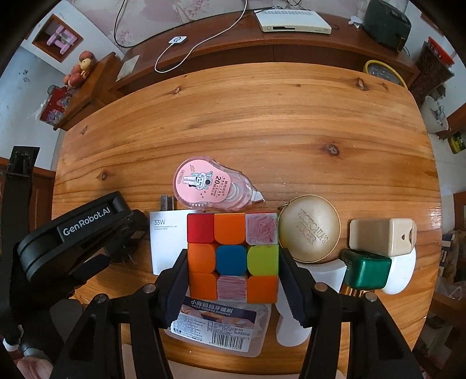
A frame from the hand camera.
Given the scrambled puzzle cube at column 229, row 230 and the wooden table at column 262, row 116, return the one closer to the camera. The scrambled puzzle cube
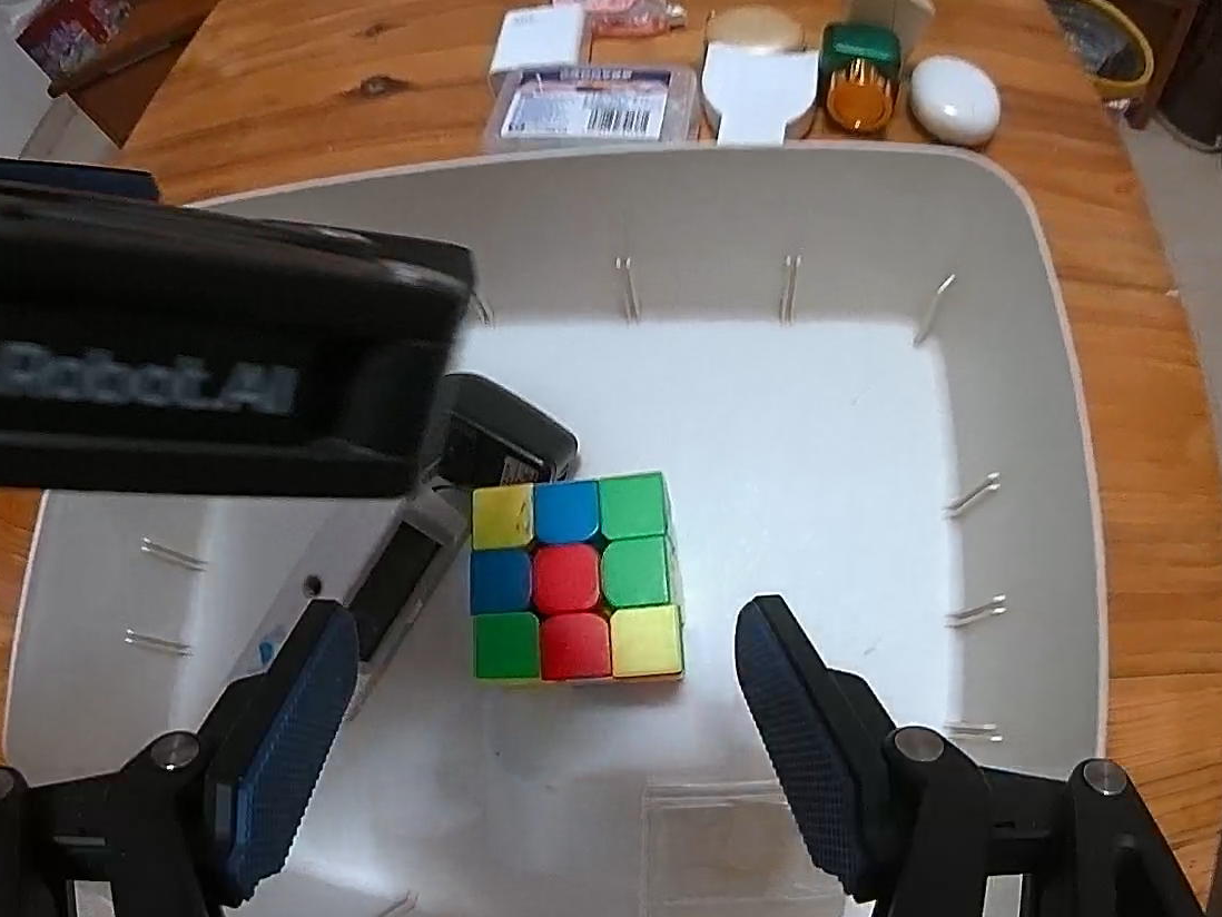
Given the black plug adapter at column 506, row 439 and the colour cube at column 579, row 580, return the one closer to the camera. The colour cube
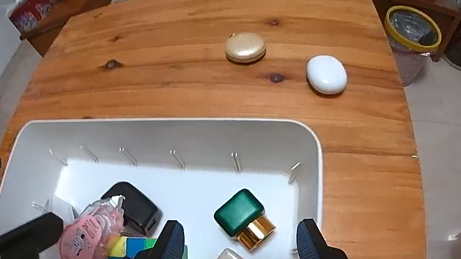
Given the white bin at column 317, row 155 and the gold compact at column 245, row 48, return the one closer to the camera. The white bin
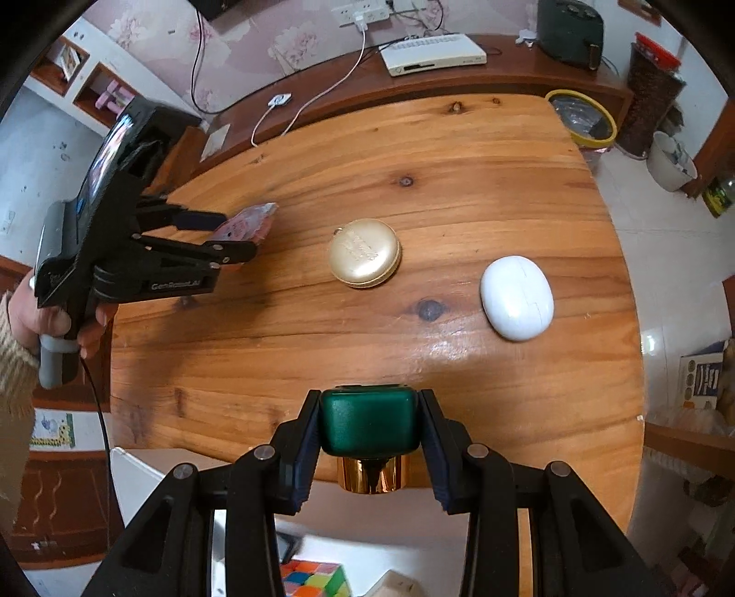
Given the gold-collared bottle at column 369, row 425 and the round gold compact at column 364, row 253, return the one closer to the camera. The gold-collared bottle
